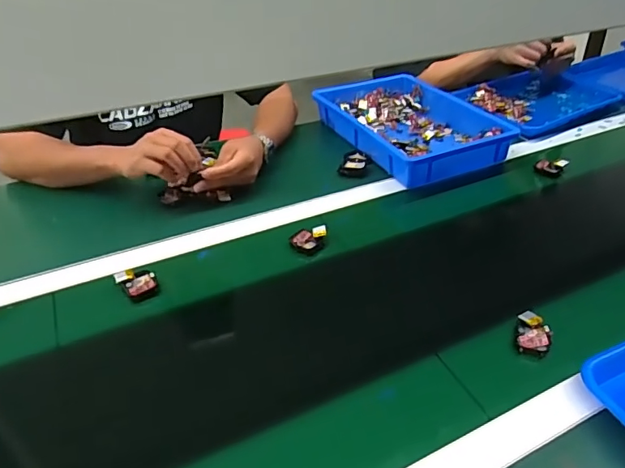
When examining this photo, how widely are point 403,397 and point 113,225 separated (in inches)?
21.01

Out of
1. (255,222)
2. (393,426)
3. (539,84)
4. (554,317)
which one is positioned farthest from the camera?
(539,84)

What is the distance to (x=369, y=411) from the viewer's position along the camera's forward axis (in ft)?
1.432

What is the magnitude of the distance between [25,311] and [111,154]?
0.258 m

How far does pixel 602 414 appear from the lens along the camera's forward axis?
17.07 inches

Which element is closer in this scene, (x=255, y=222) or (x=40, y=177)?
(x=255, y=222)

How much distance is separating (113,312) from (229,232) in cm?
18.7

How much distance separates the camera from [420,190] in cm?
83.0

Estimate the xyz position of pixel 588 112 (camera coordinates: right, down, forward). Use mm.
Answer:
(597, -263, 1007)

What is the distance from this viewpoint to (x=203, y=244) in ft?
2.305

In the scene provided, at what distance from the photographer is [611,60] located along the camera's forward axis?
130.0cm

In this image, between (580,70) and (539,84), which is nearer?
(539,84)

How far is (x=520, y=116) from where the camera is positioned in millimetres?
995

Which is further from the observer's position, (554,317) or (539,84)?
(539,84)

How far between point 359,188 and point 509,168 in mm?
304

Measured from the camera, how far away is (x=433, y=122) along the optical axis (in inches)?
38.29

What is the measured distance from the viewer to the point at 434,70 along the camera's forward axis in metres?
1.136

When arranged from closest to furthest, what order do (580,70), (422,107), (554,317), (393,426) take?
(393,426), (554,317), (422,107), (580,70)

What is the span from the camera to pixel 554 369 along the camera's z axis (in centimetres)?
51.0

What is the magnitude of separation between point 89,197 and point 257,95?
0.388 metres

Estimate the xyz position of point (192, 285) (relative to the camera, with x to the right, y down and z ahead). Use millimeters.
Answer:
(-153, 66, 642)

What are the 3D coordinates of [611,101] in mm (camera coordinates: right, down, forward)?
(670, -297, 1036)

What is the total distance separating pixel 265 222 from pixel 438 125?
1.503 feet
